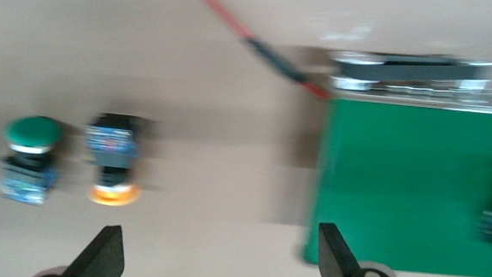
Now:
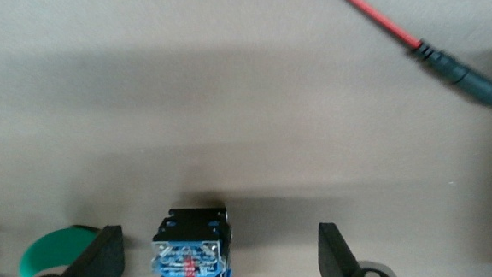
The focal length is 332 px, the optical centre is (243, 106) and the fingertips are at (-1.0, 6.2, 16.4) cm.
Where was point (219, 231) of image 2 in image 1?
[133, 126]
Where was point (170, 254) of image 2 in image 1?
[98, 134]
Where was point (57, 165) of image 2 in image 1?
[32, 75]
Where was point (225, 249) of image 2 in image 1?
[134, 137]
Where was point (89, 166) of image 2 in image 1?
[53, 79]
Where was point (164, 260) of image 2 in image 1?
[94, 137]
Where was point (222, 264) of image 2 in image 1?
[132, 144]
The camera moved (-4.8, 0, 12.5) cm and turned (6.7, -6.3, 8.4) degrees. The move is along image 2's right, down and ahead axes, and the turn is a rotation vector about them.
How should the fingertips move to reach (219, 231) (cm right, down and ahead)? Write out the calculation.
In image 1: (133, 126)
Lens distortion: small
Without the rotation = (133, 126) rotated by (-6.7, 6.3, -8.4) degrees = (178, 177)
Disparity in y = 177 − 231 = -54 px
Pixels from centre = 177 − 106 = 71 px
Depth = (focal length × move down − pixels from centre × move ahead) / disparity = (332 × 0 − 71 × 12.5) / (-54) = (0 − 887.5) / (-54) = -887.5 / (-54) = 16.4 cm
Right of the camera = (x − centre x) × depth / focal length = (219 − 243) × 16.4 / 332 = -1.2 cm
Down from the camera = (y − centre y) × depth / focal length = (231 − 106) × 16.4 / 332 = 6.2 cm
Offset = (right, down, depth) − fingertips = (-1.2, 6.2, 16.4) − (-1.0, 6.2, 16.4) = (-0.2, 0.0, 0.0) cm
Would closing now pinch that exact spot? yes
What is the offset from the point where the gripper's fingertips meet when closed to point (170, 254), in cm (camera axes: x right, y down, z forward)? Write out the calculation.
In image 1: (98, 134)
Lens distortion: small
Without the rotation = (98, 134) rotated by (-6.7, 6.3, -8.4) degrees = (145, 190)
Disparity in y = 190 − 254 = -64 px
Pixels from centre = 190 − 106 = 84 px
Depth = (focal length × move down − pixels from centre × move ahead) / disparity = (332 × 0 − 84 × 12.5) / (-64) = (0 − 1050) / (-64) = -1050 / (-64) = 16.4 cm
Right of the camera = (x − centre x) × depth / focal length = (170 − 243) × 16.4 / 332 = -3.6 cm
Down from the camera = (y − centre y) × depth / focal length = (254 − 106) × 16.4 / 332 = 7.3 cm
Offset = (right, down, depth) − fingertips = (-3.6, 7.3, 16.4) − (-1.0, 6.2, 16.4) = (-2.6, 1.1, 0.0) cm
Would closing now pinch that exact spot? maybe
